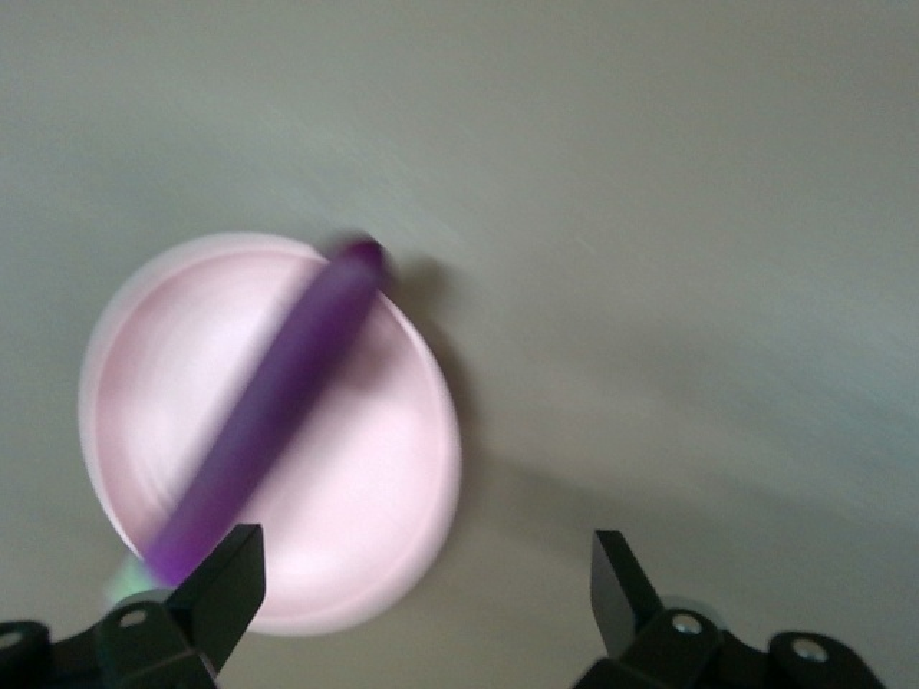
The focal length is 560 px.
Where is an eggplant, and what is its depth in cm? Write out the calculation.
Position in the image: (267, 409)
Endpoints: (240, 394), (297, 428)
Span in the image = sqrt((297 - 240)**2 + (428 - 394)**2) = 66 px
Actual span ~ 2.8 cm
Distance = focal length * actual span / span in the image = 560 * 2.8 / 66 = 23.8 cm
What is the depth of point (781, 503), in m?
0.254
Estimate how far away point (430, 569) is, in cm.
28.6
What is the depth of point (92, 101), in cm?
29.8
